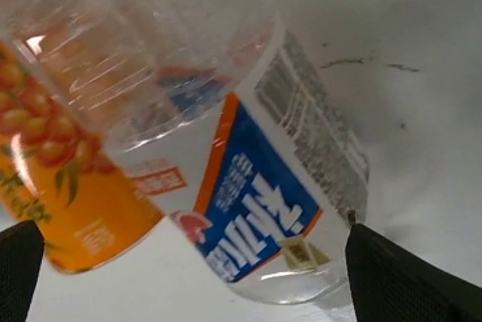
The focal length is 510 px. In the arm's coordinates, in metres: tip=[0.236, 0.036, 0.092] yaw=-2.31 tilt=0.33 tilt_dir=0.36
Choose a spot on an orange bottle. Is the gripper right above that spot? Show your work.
Orange bottle: pixel (47, 168)
Going straight down, the gripper lands at: (210, 192)
Offset right in the image ≈ -0.060 m
Offset up in the image ≈ -0.006 m, ignoring height (the point only appears above the landing spot because of the viewpoint)
Image right, in the arm's axes = (cos(yaw), sin(yaw)) = (cos(-2.31), sin(-2.31)) = (-0.674, -0.739)
Image up, in the arm's axes = (-sin(yaw), cos(yaw)) = (0.739, -0.674)
Move = offset right × image right + offset up × image up = -0.060 × (-0.674, -0.739) + (-0.006) × (0.739, -0.674) = (0.036, 0.048) m
Goal = tip + move = (0.236, 0.036) + (0.036, 0.048) = (0.272, 0.084) m
Length of the move = √(0.036² + 0.048²) = 0.060 m
Lined up (within 0.02 m)? 0.060 ≥ 0.02, so no
